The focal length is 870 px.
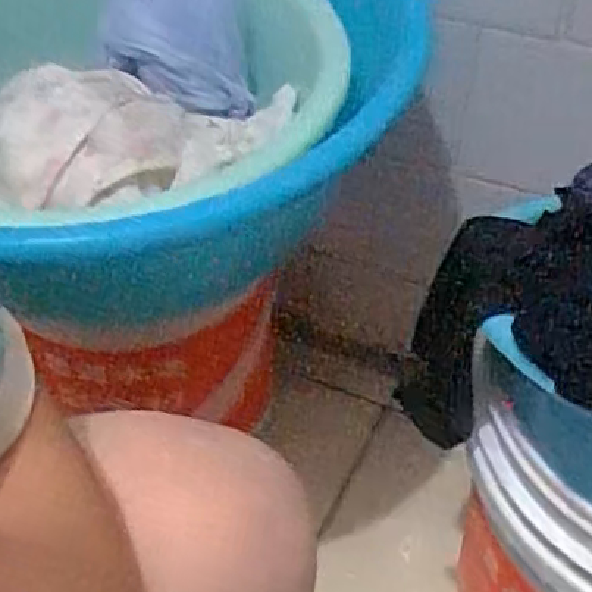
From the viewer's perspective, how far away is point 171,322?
72.8cm

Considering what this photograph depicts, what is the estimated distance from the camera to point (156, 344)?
73.8 cm

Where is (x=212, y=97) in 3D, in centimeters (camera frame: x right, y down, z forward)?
(-6.5, -15.4, 67.2)

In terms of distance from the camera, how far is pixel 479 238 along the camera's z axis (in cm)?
58.2

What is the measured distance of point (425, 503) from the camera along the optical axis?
0.895m

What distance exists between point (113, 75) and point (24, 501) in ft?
1.322

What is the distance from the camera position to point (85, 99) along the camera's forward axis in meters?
0.614

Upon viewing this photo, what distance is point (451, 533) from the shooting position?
0.874 metres

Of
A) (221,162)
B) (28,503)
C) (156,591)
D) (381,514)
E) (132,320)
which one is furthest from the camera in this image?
(381,514)

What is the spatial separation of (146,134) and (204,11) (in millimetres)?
146

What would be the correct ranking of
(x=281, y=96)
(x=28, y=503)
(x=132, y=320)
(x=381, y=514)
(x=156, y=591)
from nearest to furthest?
(x=28, y=503) < (x=156, y=591) < (x=281, y=96) < (x=132, y=320) < (x=381, y=514)

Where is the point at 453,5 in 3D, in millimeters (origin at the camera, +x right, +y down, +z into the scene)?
(139, -258, 779)

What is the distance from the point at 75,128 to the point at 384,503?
52.6cm

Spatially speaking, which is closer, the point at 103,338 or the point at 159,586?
the point at 159,586

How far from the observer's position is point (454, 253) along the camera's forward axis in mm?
593

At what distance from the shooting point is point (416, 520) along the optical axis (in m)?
0.888

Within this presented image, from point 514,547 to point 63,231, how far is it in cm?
41.2

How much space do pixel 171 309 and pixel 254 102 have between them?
0.604ft

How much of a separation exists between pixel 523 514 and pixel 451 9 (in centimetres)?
45.6

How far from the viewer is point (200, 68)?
0.673 metres

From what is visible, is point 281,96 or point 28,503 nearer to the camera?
point 28,503

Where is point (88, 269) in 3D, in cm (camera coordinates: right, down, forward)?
(-17.1, -2.2, 70.7)

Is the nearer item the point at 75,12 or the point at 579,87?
the point at 75,12
